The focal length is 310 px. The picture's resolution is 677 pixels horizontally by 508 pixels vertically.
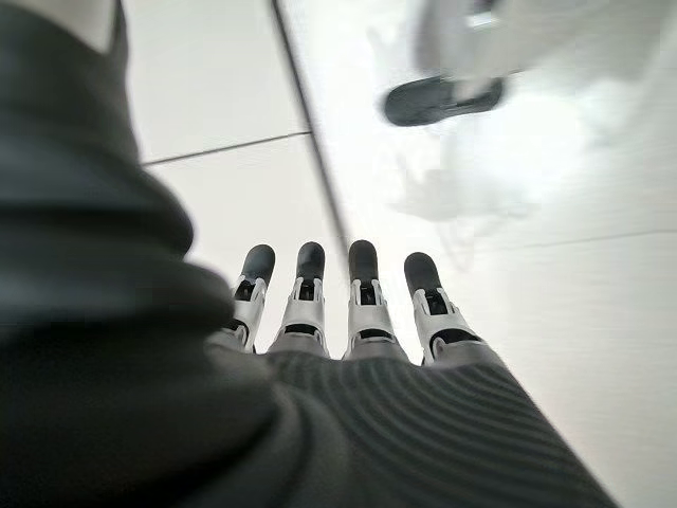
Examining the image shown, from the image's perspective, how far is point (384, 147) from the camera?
0.526m

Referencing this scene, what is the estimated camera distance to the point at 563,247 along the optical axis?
1.516 ft

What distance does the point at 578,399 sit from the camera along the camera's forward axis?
0.530m

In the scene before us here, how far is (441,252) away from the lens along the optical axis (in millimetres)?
547

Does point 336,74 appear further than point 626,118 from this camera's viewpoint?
Yes

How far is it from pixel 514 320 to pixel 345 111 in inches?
18.09

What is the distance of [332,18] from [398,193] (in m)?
0.289

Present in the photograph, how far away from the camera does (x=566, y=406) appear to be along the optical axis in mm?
546

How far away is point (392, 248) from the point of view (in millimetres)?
579

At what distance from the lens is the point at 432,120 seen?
47.4 cm

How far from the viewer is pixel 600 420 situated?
52.0 centimetres

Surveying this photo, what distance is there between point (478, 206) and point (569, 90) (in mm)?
179

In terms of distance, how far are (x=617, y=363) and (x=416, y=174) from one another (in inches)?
16.80

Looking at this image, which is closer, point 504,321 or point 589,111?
point 589,111

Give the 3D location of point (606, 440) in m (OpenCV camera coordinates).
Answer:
(0.507, 0.315, 0.523)

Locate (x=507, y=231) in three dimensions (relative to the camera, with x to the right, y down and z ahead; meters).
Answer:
(0.309, -0.040, 0.493)

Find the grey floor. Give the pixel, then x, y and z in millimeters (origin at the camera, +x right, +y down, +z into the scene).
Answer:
(550, 266), at (370, 15, 484)

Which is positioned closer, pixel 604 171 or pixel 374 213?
pixel 604 171
